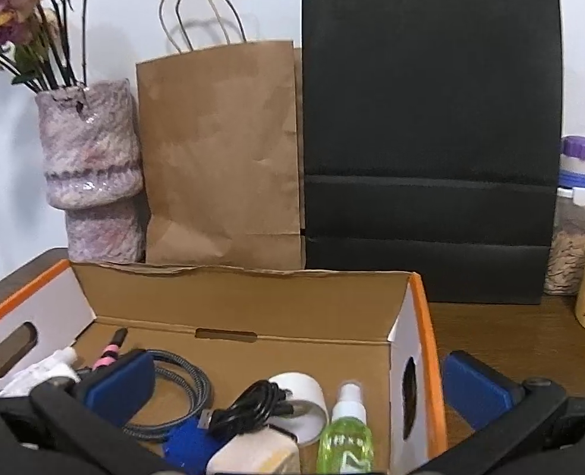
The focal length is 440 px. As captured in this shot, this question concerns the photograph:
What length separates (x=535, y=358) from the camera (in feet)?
1.073

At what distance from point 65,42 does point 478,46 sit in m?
0.423

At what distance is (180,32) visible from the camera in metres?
0.510

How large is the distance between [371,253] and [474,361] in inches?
12.59

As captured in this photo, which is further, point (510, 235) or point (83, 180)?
point (83, 180)

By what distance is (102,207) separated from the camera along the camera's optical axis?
50.8cm

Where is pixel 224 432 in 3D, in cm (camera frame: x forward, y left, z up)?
(22.7, 3.8, -10.8)

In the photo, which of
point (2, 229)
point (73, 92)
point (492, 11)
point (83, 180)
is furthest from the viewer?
point (2, 229)

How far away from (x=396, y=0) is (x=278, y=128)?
18.7cm

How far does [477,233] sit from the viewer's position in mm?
405

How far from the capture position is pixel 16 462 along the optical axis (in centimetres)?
5.2

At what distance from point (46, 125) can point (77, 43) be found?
14.9cm

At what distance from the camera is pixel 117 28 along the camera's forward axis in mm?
523

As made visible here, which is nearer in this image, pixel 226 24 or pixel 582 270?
pixel 582 270

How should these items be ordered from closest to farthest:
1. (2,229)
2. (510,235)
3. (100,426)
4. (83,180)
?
1. (100,426)
2. (510,235)
3. (83,180)
4. (2,229)

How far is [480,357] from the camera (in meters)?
0.339

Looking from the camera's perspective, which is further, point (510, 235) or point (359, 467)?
point (510, 235)

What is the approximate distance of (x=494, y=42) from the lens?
1.132ft

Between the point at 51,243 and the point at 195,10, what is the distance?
0.449 m

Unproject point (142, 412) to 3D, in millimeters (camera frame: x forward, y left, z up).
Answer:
(298, 113, -130)

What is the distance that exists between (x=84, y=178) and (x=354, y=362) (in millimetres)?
364

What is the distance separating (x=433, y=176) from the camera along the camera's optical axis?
0.401 meters

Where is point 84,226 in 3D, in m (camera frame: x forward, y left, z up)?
(0.510, 0.261, 0.015)
